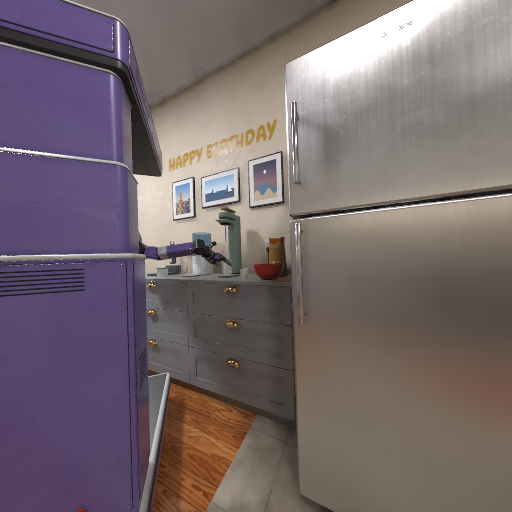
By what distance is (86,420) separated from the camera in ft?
1.59

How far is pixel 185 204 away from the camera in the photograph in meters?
1.83

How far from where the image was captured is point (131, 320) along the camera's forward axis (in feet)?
1.73

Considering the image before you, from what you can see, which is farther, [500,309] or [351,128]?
[351,128]

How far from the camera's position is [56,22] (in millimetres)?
480

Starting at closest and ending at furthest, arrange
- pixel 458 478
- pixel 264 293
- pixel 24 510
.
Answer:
pixel 24 510
pixel 458 478
pixel 264 293

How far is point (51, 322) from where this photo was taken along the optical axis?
1.524 ft

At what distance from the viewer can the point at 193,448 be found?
90.2 cm

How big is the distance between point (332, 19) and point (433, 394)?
85.26 inches

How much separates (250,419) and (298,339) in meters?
0.76

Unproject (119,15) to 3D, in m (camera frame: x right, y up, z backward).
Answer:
(-0.965, 1.700, -1.289)

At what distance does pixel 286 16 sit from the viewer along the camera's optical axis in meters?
1.32

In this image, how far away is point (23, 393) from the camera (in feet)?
1.46

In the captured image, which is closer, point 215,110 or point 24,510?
point 24,510

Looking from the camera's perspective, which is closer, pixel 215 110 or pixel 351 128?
pixel 351 128

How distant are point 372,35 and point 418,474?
1337 mm

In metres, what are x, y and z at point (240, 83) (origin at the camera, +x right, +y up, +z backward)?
(-0.134, 1.493, -1.578)

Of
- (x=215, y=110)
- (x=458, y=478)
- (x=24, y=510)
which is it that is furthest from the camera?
(x=215, y=110)

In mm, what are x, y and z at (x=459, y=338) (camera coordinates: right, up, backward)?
(551, -223, -493)

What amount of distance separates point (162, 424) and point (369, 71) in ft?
5.43

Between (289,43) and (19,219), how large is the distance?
1.99m

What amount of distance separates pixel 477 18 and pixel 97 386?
4.592 ft

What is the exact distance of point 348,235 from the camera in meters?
0.61
